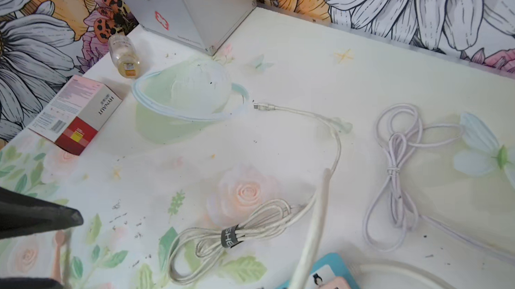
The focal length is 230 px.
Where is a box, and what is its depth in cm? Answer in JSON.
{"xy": [71, 119], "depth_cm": 41.7}
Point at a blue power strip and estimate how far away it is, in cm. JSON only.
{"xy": [329, 268], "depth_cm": 23.7}
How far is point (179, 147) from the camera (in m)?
0.395
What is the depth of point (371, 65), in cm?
37.7
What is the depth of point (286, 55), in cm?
43.1
